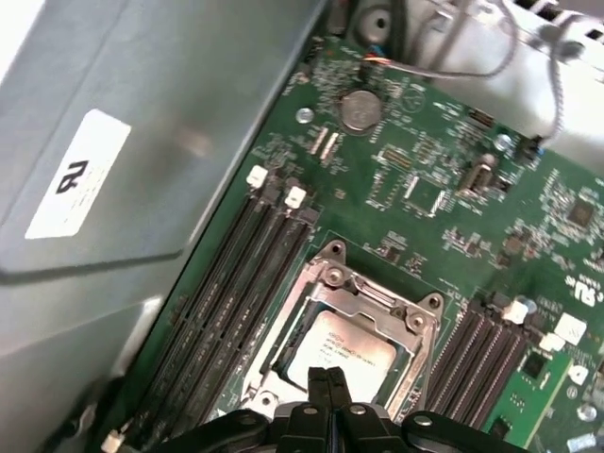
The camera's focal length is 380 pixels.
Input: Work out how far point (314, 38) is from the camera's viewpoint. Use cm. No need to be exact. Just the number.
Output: 18
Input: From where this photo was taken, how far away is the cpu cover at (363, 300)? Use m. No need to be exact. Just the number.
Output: 0.18
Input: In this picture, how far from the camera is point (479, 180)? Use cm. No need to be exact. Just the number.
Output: 17
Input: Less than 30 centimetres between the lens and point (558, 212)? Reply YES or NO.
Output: YES
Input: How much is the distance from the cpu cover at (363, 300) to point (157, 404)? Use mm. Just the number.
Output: 118
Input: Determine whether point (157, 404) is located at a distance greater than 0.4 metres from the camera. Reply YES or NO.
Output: NO
